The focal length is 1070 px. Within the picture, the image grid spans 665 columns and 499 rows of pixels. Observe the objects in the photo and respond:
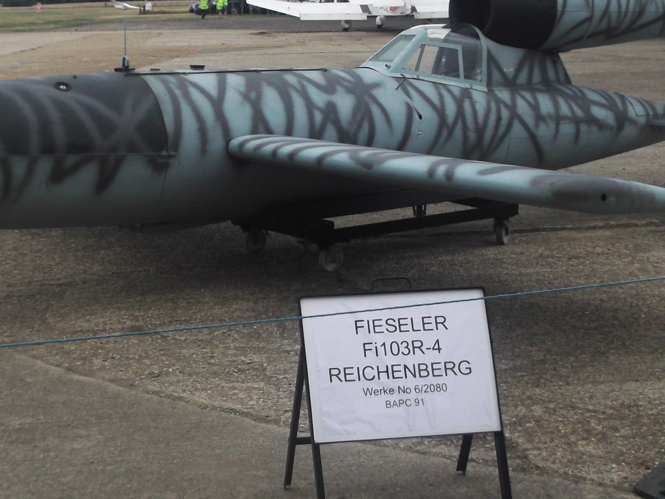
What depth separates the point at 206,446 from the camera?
5044mm

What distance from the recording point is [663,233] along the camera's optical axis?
9110 millimetres

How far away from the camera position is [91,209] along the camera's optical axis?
23.0 feet

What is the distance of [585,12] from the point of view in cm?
901

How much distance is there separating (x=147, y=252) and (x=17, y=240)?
4.20 ft

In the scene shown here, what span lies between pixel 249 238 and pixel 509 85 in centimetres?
251

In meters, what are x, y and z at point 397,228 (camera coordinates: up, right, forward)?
(0.16, 0.50, 8.22)

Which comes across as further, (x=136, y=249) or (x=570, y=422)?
(x=136, y=249)

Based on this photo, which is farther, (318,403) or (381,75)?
(381,75)

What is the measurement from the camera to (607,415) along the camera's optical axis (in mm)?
5427

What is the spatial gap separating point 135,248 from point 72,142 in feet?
6.54

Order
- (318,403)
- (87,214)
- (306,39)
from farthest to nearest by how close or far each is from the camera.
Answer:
(306,39), (87,214), (318,403)

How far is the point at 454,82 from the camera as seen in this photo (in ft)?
28.1

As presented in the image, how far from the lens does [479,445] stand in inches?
203

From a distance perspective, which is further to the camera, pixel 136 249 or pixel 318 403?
pixel 136 249

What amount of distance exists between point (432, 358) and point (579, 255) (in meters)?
4.37

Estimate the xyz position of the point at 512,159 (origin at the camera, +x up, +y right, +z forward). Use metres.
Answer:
(0.73, 1.44, 8.70)

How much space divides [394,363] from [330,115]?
3.76 metres

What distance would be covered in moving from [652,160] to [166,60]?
58.0 ft

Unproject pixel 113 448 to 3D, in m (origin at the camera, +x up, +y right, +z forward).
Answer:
(-0.94, -1.03, 4.99)

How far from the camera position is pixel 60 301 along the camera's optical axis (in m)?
7.24

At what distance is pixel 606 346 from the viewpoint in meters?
6.42

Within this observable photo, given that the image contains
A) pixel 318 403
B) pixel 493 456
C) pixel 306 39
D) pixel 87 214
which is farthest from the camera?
pixel 306 39
